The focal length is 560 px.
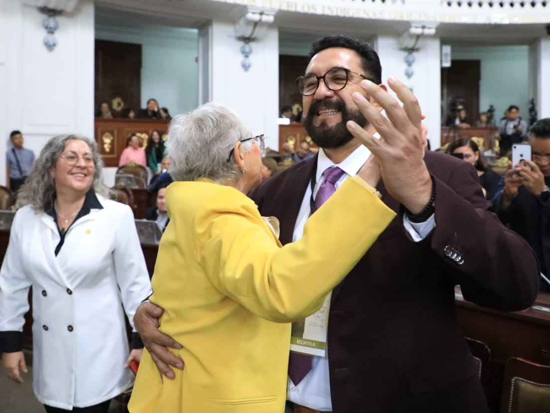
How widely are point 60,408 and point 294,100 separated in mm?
14807

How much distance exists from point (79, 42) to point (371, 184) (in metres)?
10.2

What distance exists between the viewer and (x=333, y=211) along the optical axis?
1.05 meters

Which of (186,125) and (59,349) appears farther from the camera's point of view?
(59,349)

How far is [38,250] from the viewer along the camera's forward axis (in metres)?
2.29

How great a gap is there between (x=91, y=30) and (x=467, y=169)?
1014 centimetres

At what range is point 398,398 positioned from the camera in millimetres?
1337

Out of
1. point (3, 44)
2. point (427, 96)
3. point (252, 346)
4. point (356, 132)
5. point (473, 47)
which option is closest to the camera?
point (356, 132)

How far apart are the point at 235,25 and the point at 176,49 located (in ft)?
13.8

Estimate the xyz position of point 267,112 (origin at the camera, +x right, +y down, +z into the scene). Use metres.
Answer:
(-0.15, -2.03, 12.13)

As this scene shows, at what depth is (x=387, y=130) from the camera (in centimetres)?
100

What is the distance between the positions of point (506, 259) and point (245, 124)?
72 centimetres

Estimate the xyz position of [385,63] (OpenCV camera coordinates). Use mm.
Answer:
(2539, -3275, 12976)

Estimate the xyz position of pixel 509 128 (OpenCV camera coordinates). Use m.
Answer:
(5.21, -1.73, 12.56)

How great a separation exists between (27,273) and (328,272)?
173 centimetres

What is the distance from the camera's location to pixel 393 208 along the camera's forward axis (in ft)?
4.48

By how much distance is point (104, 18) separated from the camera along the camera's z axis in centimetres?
1289

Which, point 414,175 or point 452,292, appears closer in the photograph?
point 414,175

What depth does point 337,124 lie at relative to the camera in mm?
1537

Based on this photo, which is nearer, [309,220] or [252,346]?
[309,220]

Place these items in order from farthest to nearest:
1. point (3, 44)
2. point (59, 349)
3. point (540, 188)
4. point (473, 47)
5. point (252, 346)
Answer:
point (473, 47) → point (3, 44) → point (540, 188) → point (59, 349) → point (252, 346)

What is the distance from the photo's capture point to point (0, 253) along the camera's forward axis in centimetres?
452

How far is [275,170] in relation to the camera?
17.8 ft
